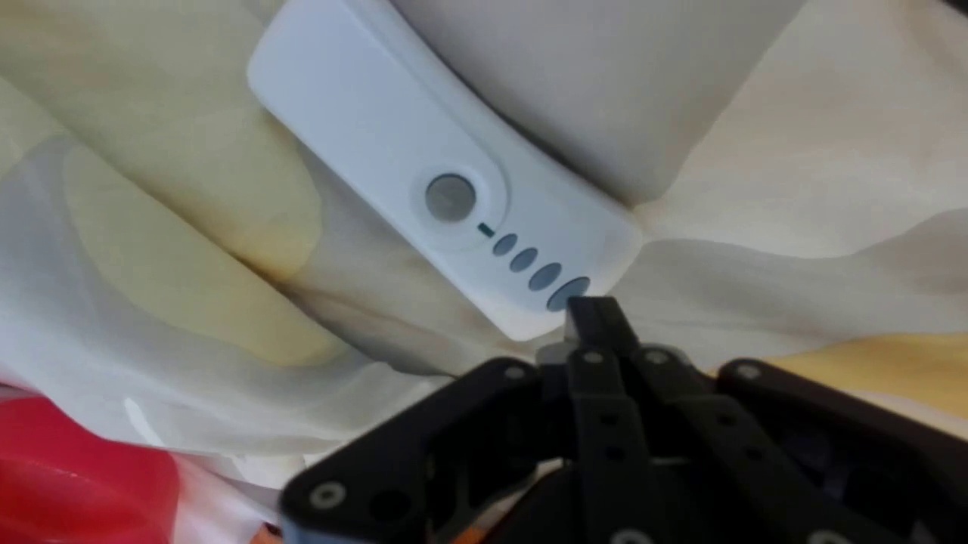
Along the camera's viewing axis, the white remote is 16 centimetres out.
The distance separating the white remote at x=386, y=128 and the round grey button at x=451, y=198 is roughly 3 centimetres.
